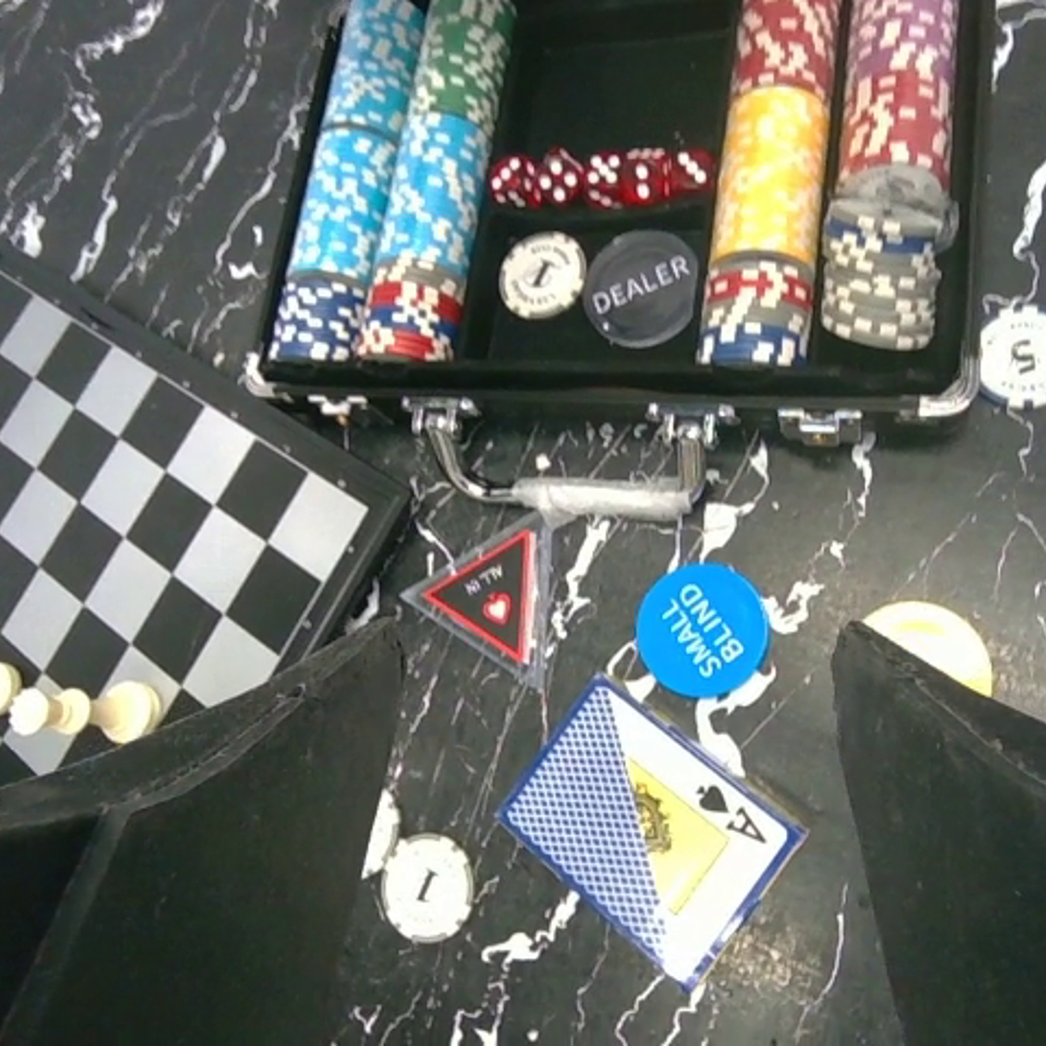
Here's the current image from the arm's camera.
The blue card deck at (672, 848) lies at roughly 0.290 metres from the camera.
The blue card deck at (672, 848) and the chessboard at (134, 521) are 0.284 metres apart.
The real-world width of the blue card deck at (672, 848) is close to 0.090 metres.
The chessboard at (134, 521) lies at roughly 0.389 metres from the camera.
